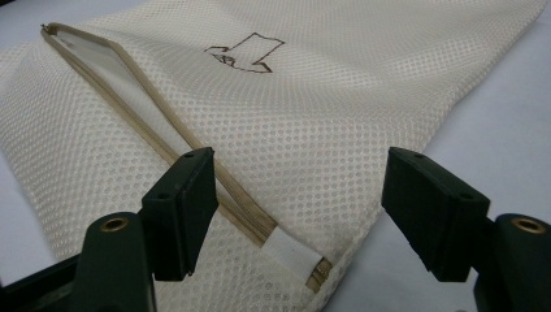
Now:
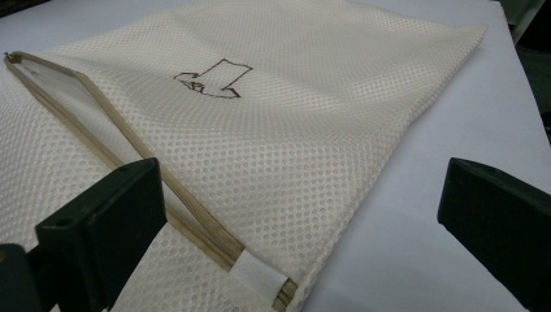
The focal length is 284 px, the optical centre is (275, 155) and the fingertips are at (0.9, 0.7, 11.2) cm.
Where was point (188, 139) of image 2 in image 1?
[221, 111]
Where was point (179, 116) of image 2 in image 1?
[212, 88]
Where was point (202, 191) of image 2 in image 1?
[234, 165]
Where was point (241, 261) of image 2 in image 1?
[273, 238]
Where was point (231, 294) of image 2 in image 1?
[264, 270]
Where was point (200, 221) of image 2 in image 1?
[233, 195]
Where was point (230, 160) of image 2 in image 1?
[264, 134]
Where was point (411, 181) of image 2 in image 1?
[454, 163]
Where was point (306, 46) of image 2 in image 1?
[340, 19]
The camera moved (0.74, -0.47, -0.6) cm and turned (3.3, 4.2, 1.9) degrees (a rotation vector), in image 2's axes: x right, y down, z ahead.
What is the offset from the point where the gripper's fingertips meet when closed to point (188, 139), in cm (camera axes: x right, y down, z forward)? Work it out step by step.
Same point in image 1: (221, 111)
Lens distortion: small
Without the rotation = (221, 111) rotated by (-3.3, -4.2, -1.9) degrees = (198, 129)
Shift in x = 198 - 188 = 10 px
Pixels from centre = 198 - 275 = -77 px
Depth = (focal length * move right - pixels from centre * move ahead) / shift = (284 * 0.74 - (-77) * (-0.6)) / 10 = (210.16 - 46.2) / 10 = 163.96 / 10 = 16.4 cm
Right of the camera = (x - centre x) * depth / focal length = (188 - 275) * 16.4 / 284 = -5.0 cm
Down from the camera = (y - centre y) * depth / focal length = (139 - 155) * 16.4 / 284 = -0.9 cm
From the fingertips = (right, down, depth) - fingertips = (-5.0, -0.9, 16.4) - (0.9, 0.7, 11.2) = (-5.9, -1.6, 5.2) cm
Between the fingers? no
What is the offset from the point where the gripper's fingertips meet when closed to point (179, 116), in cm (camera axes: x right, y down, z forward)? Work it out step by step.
Same point in image 1: (212, 88)
Lens distortion: small, but the parallax is too slight for a reliable depth
Depth by eye ~ 17.5 cm
Right of the camera = (x - centre x) * depth / focal length = (179 - 275) * 17.5 / 284 = -5.9 cm
Down from the camera = (y - centre y) * depth / focal length = (116 - 155) * 17.5 / 284 = -2.4 cm
From the fingertips = (right, down, depth) - fingertips = (-5.9, -2.4, 17.5) - (0.9, 0.7, 11.2) = (-6.8, -3.1, 6.3) cm
Between the fingers? no
